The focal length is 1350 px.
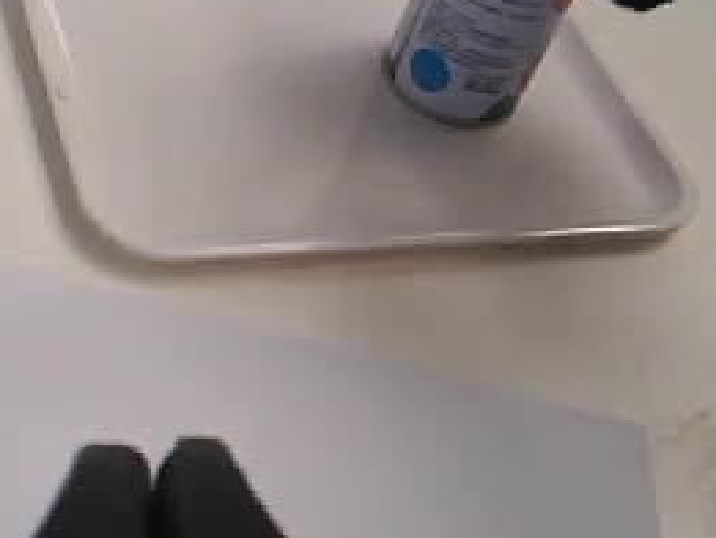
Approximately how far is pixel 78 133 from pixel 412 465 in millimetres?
174

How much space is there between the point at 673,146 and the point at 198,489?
0.54 m

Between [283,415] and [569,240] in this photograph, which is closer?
[283,415]

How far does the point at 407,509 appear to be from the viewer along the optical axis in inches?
17.40

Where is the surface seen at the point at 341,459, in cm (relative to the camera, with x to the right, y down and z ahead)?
(-0.6, 6.2, 44.7)

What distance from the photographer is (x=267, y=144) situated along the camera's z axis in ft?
1.77

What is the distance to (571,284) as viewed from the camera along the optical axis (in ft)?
1.77

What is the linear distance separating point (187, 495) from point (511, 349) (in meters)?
0.41

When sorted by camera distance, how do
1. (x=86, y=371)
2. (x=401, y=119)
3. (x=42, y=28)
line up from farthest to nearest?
(x=401, y=119) > (x=42, y=28) > (x=86, y=371)

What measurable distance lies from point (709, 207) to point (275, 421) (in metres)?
0.24

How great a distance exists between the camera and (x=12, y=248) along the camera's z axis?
461mm

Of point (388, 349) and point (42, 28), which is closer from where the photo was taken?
point (388, 349)

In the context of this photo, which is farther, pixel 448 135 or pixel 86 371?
pixel 448 135

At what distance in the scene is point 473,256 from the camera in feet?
1.75

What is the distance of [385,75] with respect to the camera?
1.939ft

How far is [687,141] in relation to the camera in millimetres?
626

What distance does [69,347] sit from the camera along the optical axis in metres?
0.44

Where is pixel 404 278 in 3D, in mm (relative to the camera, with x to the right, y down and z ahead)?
(17, 4, 513)

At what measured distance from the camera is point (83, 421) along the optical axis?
0.42 meters

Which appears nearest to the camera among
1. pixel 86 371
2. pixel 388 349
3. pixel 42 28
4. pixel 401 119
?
pixel 86 371

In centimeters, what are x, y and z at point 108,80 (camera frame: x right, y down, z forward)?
(-10.0, -7.6, 53.3)

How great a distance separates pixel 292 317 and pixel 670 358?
146 millimetres
